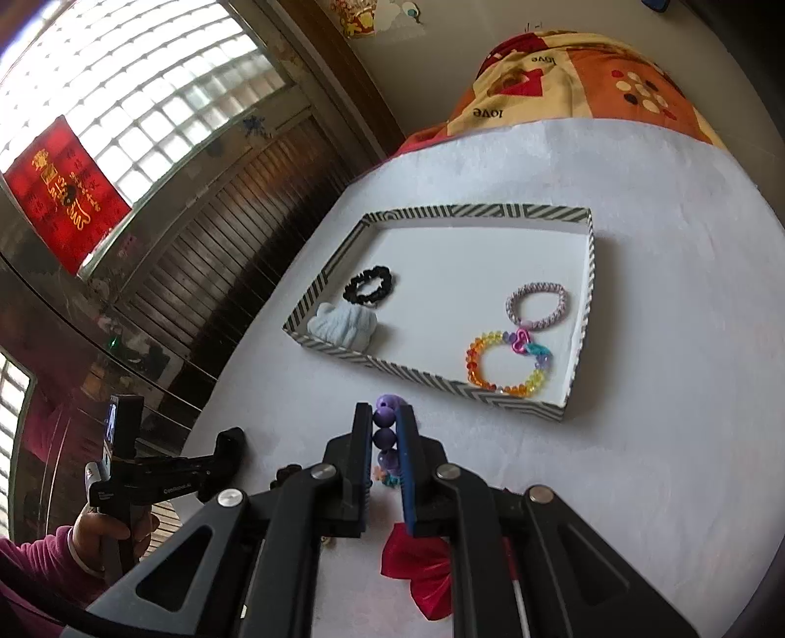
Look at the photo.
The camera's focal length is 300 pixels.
the black scrunchie seen at (382, 273) broader than 40 mm
(1) Yes (2) No
(1) Yes
what is distance of the red velvet bow seen at (421, 561) to the camera
(1) 164 mm (2) 292 mm (3) 919 mm (4) 518 mm
(1) 164 mm
If you measured straight from the striped tray seen at (323, 289) to the black scrunchie seen at (382, 273) with a ruler, what would you get?
(1) 194 mm (2) 91 mm
(2) 91 mm
